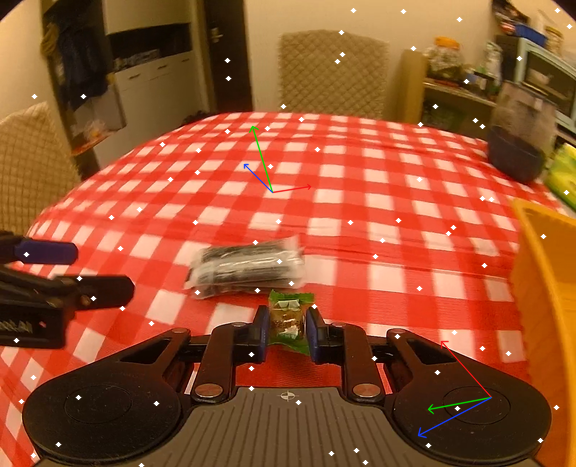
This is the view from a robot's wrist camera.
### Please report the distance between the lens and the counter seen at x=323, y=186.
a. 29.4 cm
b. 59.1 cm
a. 29.4 cm

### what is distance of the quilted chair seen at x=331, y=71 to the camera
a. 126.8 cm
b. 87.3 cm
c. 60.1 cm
b. 87.3 cm

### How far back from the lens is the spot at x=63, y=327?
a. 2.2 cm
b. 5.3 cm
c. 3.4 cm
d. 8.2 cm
d. 8.2 cm

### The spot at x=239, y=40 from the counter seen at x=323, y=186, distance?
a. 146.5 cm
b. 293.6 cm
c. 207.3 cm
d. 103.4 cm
b. 293.6 cm

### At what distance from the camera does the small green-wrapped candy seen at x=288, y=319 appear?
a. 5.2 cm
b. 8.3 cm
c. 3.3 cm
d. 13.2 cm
d. 13.2 cm

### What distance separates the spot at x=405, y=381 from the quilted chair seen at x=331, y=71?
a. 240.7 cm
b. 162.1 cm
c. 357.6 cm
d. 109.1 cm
d. 109.1 cm

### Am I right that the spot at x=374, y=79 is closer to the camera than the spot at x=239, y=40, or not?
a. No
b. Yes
b. Yes

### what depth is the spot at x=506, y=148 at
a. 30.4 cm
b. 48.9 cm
a. 30.4 cm

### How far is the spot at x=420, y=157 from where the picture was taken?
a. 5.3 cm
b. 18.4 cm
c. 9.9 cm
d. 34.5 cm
d. 34.5 cm

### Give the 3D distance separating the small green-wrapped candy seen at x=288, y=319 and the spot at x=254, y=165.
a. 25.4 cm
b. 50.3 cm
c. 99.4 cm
a. 25.4 cm

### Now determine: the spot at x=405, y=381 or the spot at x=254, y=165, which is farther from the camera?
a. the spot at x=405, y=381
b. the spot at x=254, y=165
b. the spot at x=254, y=165

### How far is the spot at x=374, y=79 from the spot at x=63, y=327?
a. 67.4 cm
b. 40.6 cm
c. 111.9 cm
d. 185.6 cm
c. 111.9 cm

